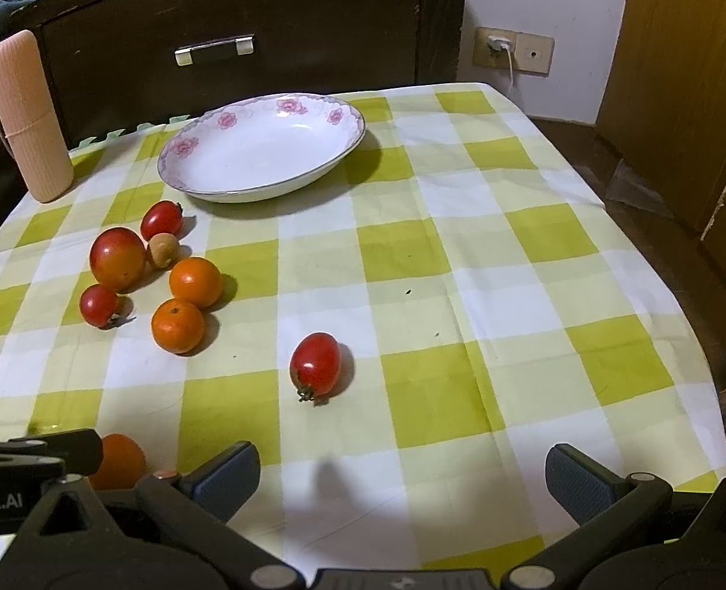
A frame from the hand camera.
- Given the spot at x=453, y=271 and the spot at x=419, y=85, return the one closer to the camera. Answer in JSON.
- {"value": "spot at x=453, y=271"}
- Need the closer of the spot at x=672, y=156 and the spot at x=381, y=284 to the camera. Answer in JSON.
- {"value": "spot at x=381, y=284"}
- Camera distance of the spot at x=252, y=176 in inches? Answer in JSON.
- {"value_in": 14.2}
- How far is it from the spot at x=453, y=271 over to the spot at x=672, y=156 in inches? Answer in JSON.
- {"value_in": 25.9}
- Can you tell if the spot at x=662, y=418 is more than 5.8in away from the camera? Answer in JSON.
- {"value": true}
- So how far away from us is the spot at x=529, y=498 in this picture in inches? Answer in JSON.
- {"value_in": 7.0}
